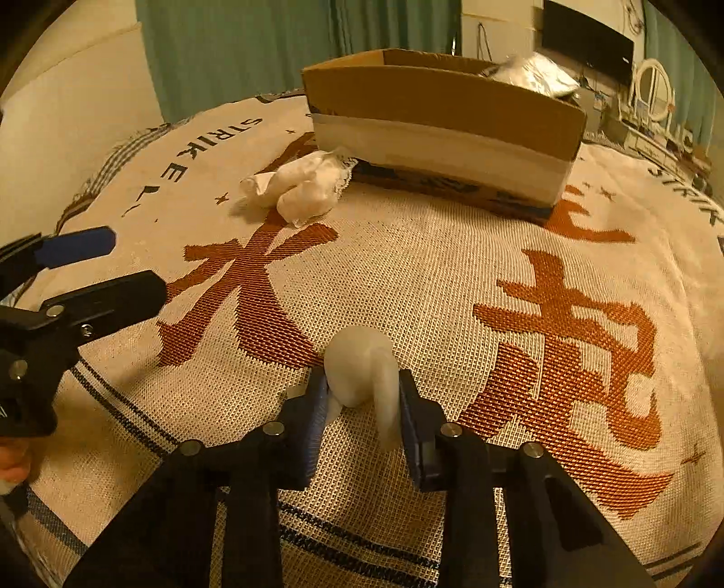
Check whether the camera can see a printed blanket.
Yep
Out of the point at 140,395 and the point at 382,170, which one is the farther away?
point at 382,170
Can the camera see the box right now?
Yep
